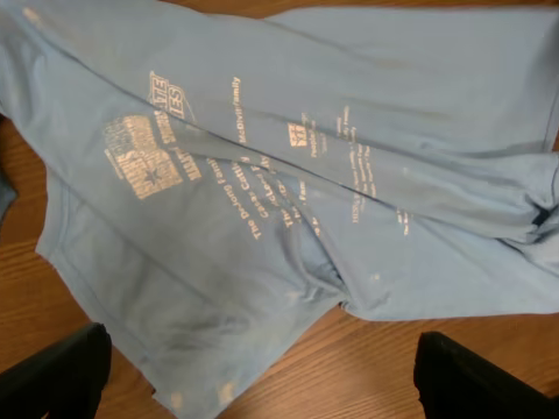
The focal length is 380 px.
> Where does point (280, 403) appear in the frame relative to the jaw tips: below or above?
below
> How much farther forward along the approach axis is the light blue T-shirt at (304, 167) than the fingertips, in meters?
about 0.328 m
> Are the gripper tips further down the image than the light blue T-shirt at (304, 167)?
yes
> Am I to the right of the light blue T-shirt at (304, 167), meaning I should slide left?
no
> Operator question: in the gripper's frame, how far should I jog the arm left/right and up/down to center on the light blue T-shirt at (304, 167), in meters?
right by 0.043 m; down by 0.069 m
